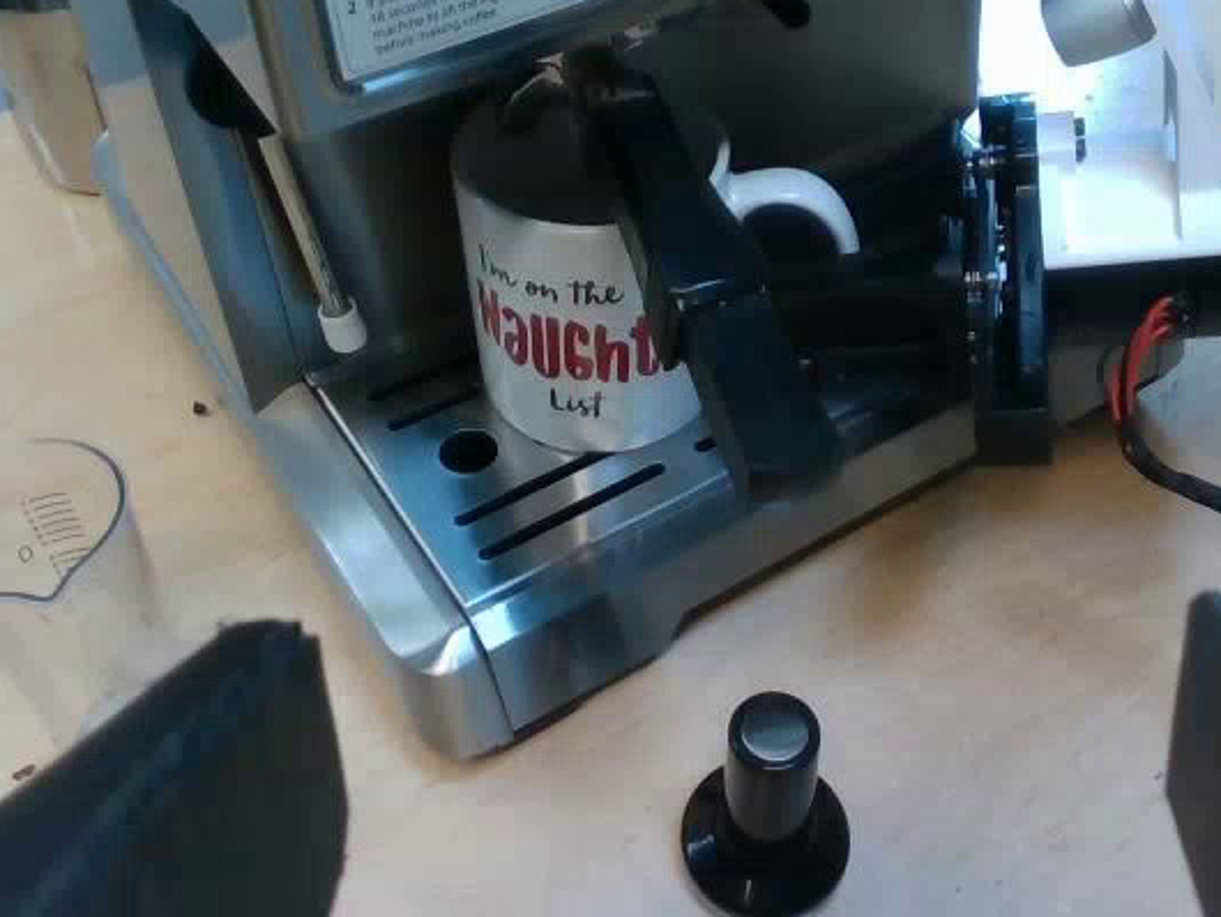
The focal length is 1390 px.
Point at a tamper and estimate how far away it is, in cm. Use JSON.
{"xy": [768, 802], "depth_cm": 37.5}
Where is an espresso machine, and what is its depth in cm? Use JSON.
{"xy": [399, 88], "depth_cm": 28.4}
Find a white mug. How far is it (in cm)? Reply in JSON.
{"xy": [565, 330], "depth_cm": 40.6}
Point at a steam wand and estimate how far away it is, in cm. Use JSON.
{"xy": [319, 249], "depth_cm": 42.0}
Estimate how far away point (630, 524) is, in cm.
43.0
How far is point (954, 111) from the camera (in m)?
0.582
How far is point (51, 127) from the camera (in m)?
0.591
